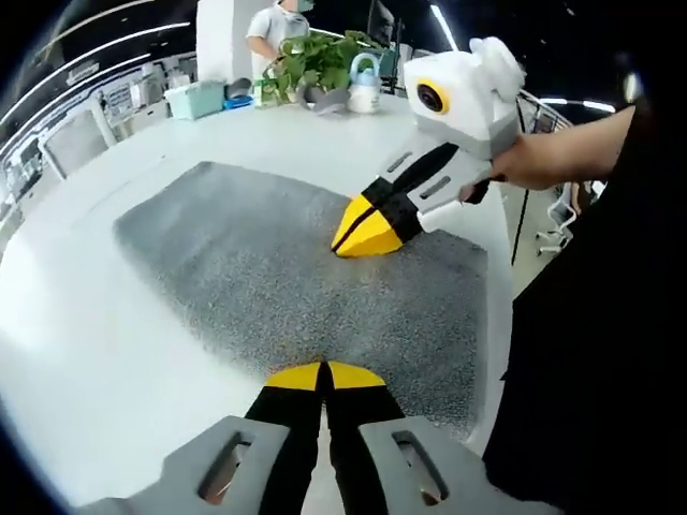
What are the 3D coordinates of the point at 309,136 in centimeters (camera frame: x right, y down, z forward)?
(-4.4, -23.6, 38.6)

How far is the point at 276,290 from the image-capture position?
14.6 cm

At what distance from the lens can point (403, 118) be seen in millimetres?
638

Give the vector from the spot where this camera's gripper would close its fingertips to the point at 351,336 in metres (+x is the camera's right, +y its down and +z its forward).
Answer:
(0.013, -0.006, 0.005)

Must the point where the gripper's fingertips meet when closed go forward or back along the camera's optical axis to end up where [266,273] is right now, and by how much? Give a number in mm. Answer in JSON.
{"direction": "forward", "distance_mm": 29}

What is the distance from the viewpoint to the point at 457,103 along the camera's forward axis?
97 mm

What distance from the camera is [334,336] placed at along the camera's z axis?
0.421 feet

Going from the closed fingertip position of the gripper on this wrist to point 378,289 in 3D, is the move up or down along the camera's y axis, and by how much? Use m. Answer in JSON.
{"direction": "up", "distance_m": 0.032}

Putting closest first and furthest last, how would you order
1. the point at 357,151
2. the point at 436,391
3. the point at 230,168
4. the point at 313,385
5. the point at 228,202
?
the point at 313,385 → the point at 436,391 → the point at 228,202 → the point at 230,168 → the point at 357,151

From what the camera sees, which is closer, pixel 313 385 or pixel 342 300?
pixel 313 385

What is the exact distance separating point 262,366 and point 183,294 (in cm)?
7.8

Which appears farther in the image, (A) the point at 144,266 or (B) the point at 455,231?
(B) the point at 455,231

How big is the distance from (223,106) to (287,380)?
889 millimetres

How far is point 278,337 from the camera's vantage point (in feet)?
0.41

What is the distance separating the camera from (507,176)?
13.1cm

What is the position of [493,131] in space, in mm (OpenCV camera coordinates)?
(98, -80, 96)

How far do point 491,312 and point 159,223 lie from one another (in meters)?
0.32

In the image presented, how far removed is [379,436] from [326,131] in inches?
19.32

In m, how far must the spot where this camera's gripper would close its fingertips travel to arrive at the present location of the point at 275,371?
0.03

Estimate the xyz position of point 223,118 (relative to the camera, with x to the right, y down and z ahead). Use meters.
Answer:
(-0.320, -0.418, 0.515)

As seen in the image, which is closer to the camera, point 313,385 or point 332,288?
point 313,385

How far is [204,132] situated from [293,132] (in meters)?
0.24

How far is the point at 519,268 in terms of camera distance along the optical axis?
1370mm

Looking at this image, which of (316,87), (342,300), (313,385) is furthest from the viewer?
(316,87)

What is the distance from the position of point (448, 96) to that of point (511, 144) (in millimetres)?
62

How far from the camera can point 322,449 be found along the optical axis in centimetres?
9.1

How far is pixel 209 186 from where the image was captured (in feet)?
0.75
